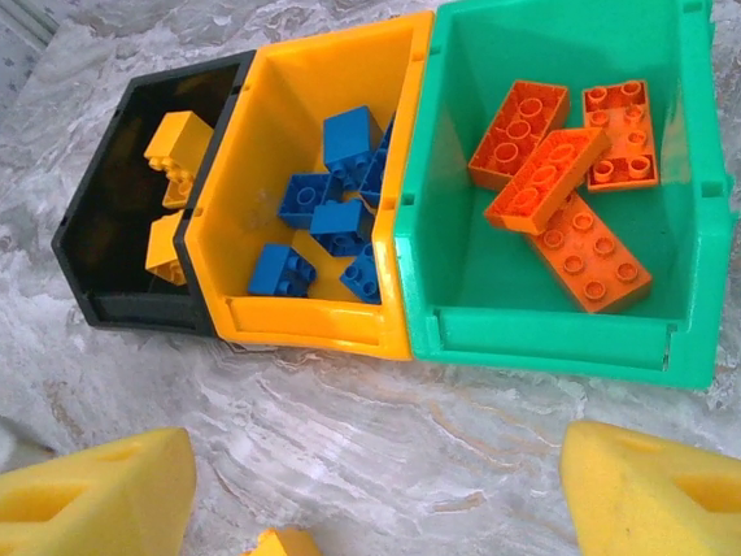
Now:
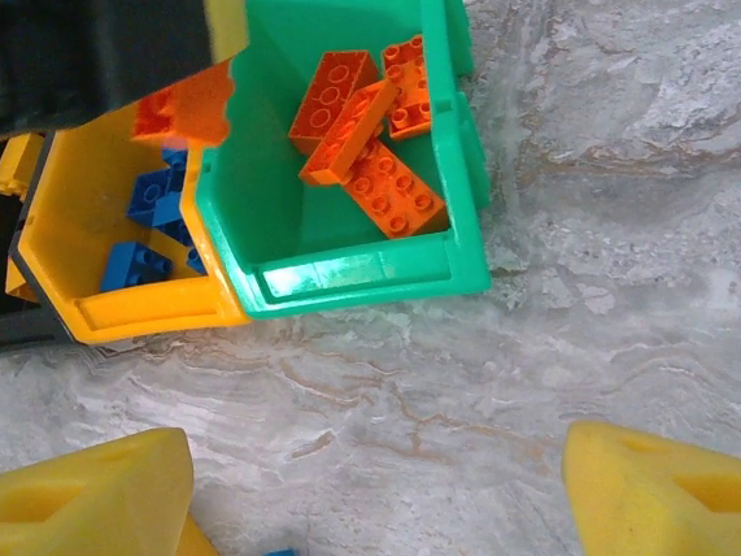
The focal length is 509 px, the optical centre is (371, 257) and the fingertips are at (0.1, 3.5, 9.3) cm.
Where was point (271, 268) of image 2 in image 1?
[454, 314]
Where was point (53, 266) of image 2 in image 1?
[213, 262]
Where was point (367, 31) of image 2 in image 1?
[572, 67]
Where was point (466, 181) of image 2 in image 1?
[723, 275]
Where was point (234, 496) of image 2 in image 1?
[365, 534]
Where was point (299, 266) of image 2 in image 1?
[485, 319]
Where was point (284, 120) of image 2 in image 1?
[466, 147]
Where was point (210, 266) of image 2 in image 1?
[390, 300]
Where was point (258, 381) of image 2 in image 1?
[402, 418]
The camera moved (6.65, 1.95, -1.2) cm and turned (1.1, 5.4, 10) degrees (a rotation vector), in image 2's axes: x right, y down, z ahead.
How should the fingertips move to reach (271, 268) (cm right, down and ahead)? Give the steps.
Match in image 1: (454, 314)
Lens distortion: small
Without the rotation = (454, 314) rotated by (-1.1, -5.4, -10) degrees = (415, 312)
Disparity in x = 415 - 271 = 144 px
Pixels from centre = 415 - 371 = 44 px
Depth = (focal length × move right - pixels from centre × move ahead) / disparity = (509 × 6.65 - 44 × (-1.2)) / 144 = (3384.85 - (-52.8)) / 144 = 3437.65 / 144 = 23.9 cm
Right of the camera = (x - centre x) × depth / focal length = (271 - 371) × 23.9 / 509 = -4.7 cm
Down from the camera = (y - centre y) × depth / focal length = (268 - 257) × 23.9 / 509 = 0.5 cm
Offset = (right, down, depth) - fingertips = (-4.7, 0.5, 23.9) - (0.1, 3.5, 9.3) = (-4.8, -3.0, 14.6) cm
Would the fingertips close on that exact spot? no
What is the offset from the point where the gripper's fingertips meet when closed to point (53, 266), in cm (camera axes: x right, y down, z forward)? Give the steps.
Match in image 1: (213, 262)
Lens distortion: small
Without the rotation = (213, 262) rotated by (-1.1, -5.4, -10) degrees = (163, 305)
Disparity in x = 163 - 53 = 110 px
Pixels from centre = 163 - 371 = -208 px
Depth = (focal length × move right - pixels from centre × move ahead) / disparity = (509 × 6.65 - (-208) × (-1.2)) / 110 = (3384.85 - 249.6) / 110 = 3135.25 / 110 = 28.5 cm
Right of the camera ≈ -18.0 cm
Down from the camera ≈ 0.5 cm
Offset = (right, down, depth) - fingertips = (-18.0, 0.5, 28.5) - (0.1, 3.5, 9.3) = (-18.1, -3.0, 19.2) cm
Would the fingertips close on that exact spot? no
